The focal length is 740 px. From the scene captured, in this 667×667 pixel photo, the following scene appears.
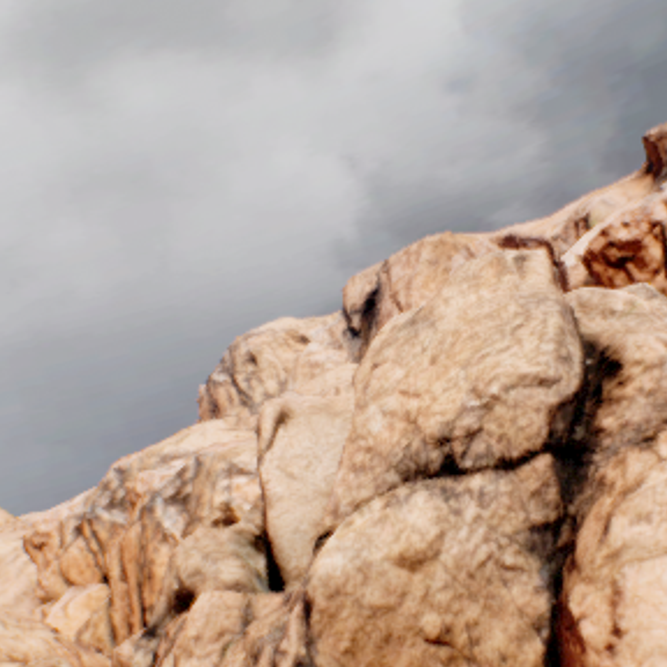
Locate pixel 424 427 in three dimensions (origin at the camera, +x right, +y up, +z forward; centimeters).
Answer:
(80, -82, 621)

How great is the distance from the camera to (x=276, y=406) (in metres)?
10.2

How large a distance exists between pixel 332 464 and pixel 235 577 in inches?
92.8

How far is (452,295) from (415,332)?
0.52 metres

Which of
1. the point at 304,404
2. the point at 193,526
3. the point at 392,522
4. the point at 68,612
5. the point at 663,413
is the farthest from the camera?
the point at 68,612

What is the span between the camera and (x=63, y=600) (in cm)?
6719

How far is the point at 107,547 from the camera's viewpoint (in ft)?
221

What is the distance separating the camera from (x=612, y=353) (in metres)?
5.89

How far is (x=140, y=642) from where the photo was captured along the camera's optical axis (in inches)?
443

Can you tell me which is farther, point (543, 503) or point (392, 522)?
point (392, 522)

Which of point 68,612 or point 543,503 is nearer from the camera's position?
point 543,503

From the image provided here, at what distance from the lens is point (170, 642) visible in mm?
9569

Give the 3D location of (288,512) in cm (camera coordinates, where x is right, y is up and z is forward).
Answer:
(-50, -222, 905)

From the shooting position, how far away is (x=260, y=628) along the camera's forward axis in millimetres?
7475

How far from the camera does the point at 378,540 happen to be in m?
6.05

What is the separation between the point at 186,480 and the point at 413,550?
54023 mm

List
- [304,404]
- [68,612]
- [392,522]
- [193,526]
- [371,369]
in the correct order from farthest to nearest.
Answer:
[68,612] > [193,526] > [304,404] > [371,369] > [392,522]

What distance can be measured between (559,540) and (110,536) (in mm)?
67372

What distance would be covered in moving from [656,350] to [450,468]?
1904 millimetres

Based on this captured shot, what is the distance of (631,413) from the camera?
5.38m

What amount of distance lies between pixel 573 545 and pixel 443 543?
42.1 inches

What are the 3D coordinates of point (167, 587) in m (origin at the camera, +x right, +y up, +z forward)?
(-2.42, -3.88, 11.39)

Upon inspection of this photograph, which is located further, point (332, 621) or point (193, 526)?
point (193, 526)
